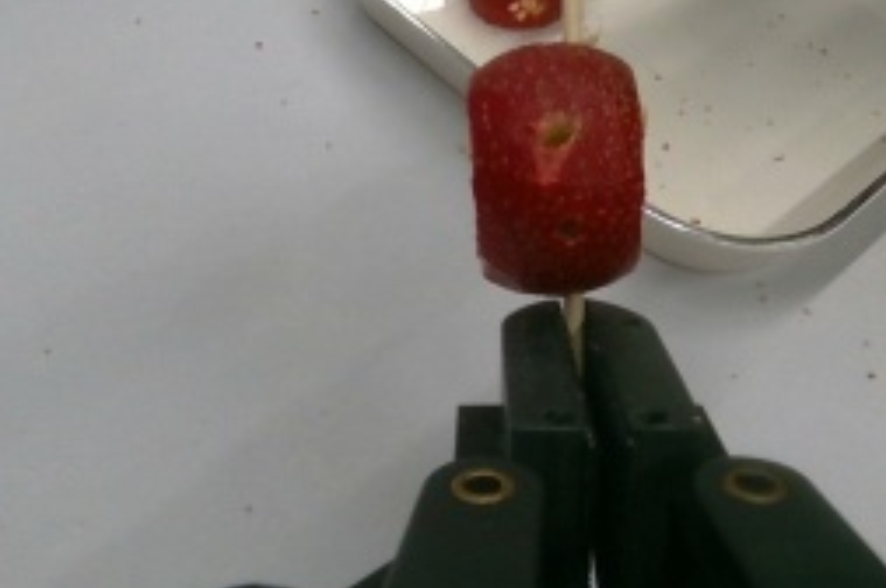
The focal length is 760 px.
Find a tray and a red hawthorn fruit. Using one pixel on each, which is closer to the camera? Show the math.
Tray: at (831, 29), depth ≈ 20.6 cm
Red hawthorn fruit: at (555, 96), depth ≈ 8.1 cm
Compare the depths: 8.1 < 20.6
Answer: red hawthorn fruit
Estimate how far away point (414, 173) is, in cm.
17.1
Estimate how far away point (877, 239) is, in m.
0.170
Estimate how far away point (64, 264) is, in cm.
15.2
